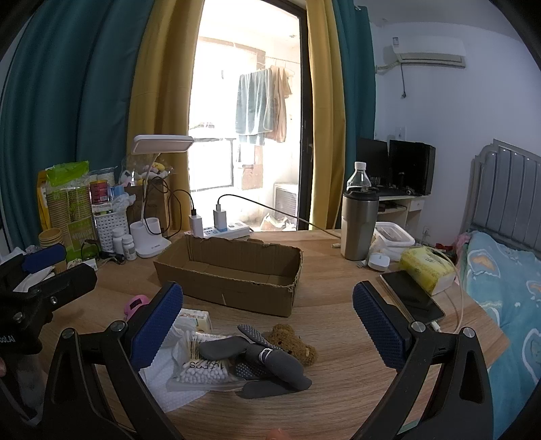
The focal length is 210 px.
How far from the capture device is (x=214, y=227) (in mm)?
610

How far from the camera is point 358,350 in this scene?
0.23 m

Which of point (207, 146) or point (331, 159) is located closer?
point (331, 159)

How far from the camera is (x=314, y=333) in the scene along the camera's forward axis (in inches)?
10.77

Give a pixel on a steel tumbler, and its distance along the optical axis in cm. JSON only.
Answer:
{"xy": [358, 225], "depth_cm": 43.9}

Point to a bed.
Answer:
(507, 277)

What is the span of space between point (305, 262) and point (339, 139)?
0.87 m

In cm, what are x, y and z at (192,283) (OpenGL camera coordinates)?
(-12.4, -10.4, -32.3)

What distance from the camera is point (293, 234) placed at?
0.64 meters

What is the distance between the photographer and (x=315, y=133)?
102.8cm

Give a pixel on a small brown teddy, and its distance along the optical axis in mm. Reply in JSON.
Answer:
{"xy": [292, 342], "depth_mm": 227}

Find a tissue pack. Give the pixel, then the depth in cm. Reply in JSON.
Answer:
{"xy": [198, 320], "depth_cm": 24.5}

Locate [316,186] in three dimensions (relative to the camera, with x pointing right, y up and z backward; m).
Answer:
(0.272, 0.191, -1.109)

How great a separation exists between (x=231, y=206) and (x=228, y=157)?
1.780 feet

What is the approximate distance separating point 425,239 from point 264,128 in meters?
1.92

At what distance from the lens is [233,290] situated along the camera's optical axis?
29.9cm

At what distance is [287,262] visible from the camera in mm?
399

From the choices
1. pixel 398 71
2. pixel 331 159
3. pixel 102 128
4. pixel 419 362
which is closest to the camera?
pixel 419 362

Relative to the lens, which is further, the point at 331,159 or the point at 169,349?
the point at 331,159

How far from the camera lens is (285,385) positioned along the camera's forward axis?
0.18 m

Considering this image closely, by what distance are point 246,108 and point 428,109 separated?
5.978 feet
